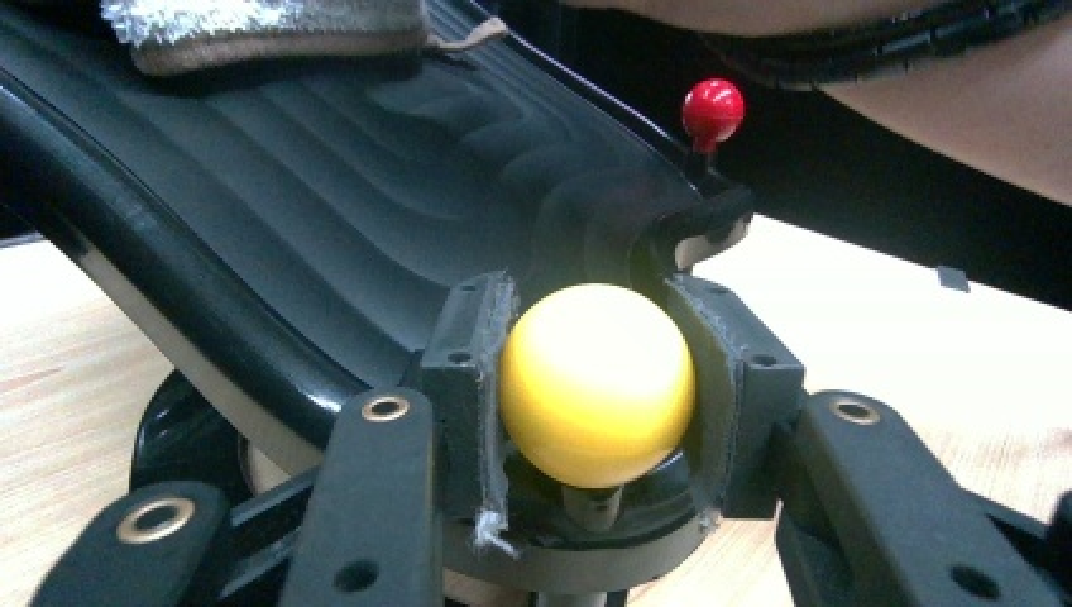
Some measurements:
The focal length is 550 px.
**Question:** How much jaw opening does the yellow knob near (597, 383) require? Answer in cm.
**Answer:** roughly 3.2 cm

